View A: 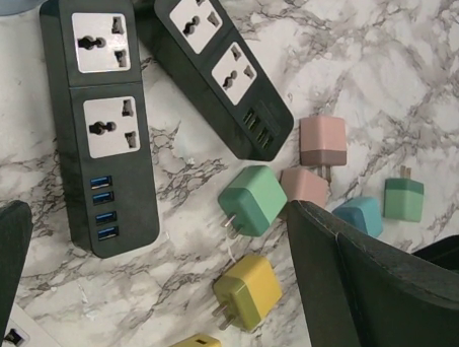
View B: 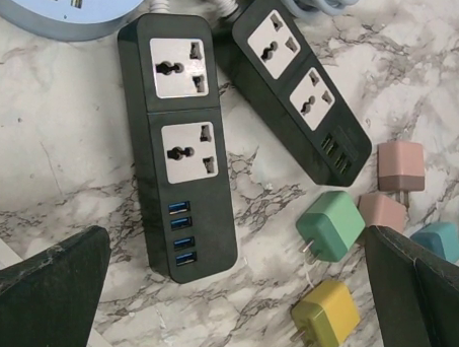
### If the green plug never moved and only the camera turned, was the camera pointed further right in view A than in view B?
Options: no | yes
yes

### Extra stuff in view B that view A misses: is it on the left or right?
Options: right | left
left

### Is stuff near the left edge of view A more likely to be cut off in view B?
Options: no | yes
no

